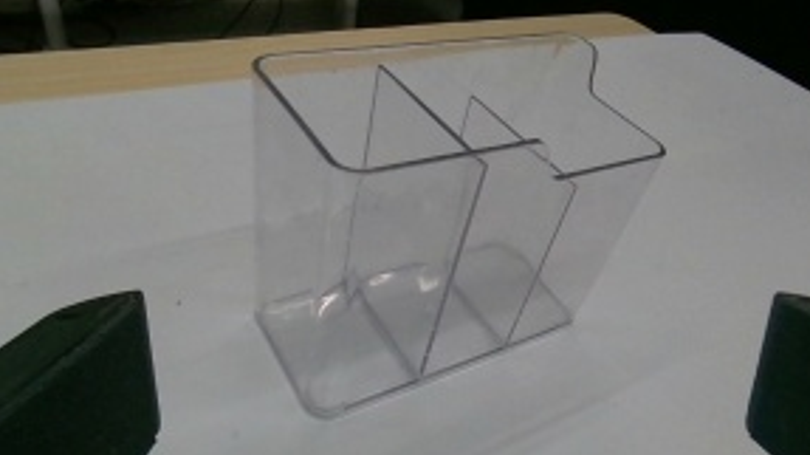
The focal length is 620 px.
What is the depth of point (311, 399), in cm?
20.6
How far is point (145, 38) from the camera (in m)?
1.687
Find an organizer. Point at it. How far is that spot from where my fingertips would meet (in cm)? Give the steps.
Where the fingertips would meet: at (466, 319), depth ≈ 11.2 cm
Organizer: at (450, 165), depth ≈ 15.4 cm
Ahead = object depth - fingertip depth = 15.4 - 11.2 = 4.2 cm
Right of the fingertips ≈ 0.0 cm
Down from the fingertips ≈ -3.8 cm
Distance = sqrt(ahead^2 + right^2 + down^2) = sqrt(4.2^2 + 0.0^2 + (-3.8)^2) = 5.7 cm
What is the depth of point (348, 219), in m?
0.151
